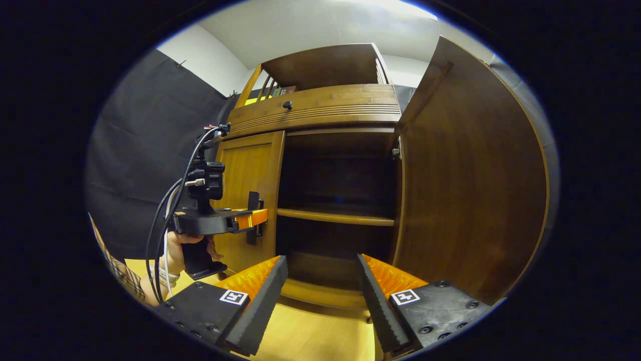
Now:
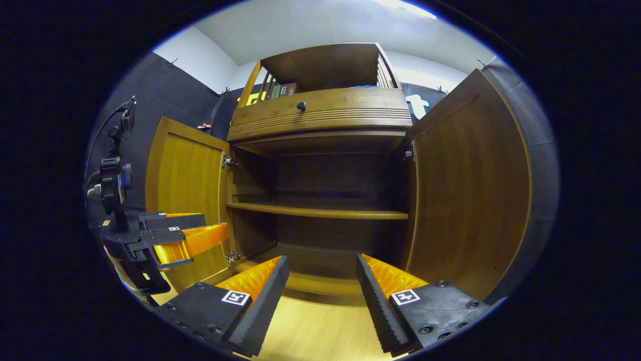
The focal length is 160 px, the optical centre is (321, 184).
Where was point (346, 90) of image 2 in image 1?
[333, 88]
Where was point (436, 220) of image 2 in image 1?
[420, 226]
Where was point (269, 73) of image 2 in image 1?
[270, 76]
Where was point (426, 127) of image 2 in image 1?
[410, 117]
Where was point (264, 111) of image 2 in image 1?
[255, 111]
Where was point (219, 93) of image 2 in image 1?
[227, 96]
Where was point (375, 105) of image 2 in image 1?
[362, 101]
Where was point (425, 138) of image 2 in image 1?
[410, 131]
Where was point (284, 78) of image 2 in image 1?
[286, 82]
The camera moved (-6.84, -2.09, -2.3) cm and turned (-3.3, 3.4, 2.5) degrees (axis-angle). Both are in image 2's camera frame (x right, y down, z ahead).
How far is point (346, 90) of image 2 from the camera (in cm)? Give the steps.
In image 1: (333, 88)
Lens distortion: too large to triangulate
Depth by eye ≈ 36.5 cm
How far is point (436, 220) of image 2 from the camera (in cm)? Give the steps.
In image 1: (420, 226)
Lens distortion: too large to triangulate
Depth by eye ≈ 21.1 cm
